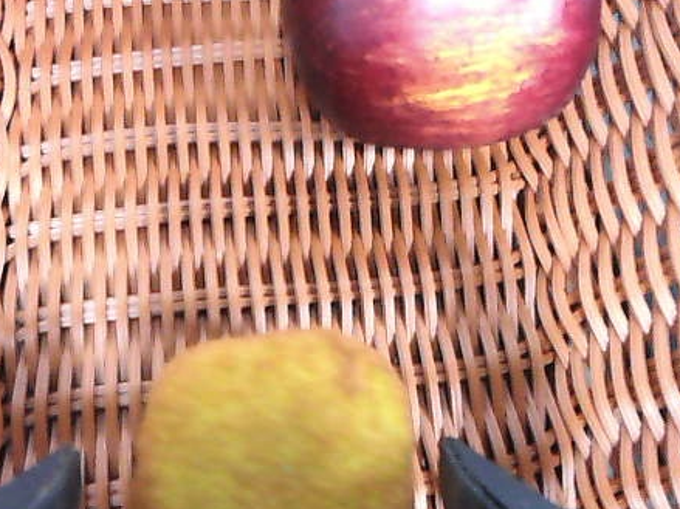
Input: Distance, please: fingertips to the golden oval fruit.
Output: 1.4 cm
